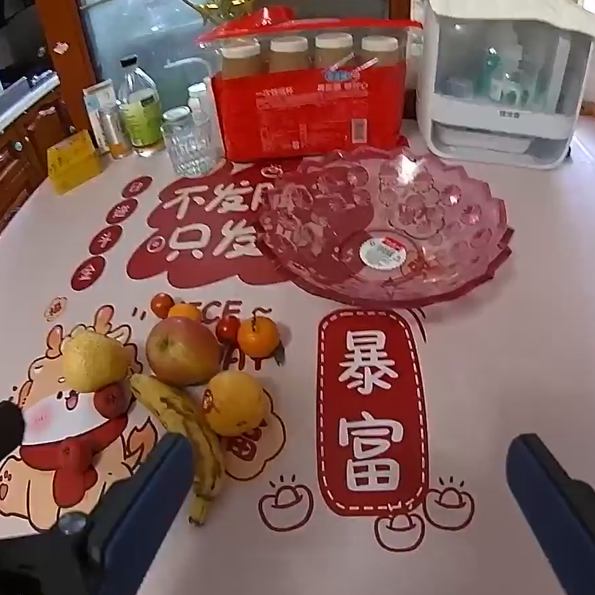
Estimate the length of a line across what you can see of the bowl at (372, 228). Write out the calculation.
Physical size ≈ 26.3 cm
Edge pixels: (258, 223), (511, 232)
Size in the image = √((511 − 258)² + (232 − 223)²) = 253 px
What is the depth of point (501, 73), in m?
0.487
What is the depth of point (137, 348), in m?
0.390
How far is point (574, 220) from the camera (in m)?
0.516
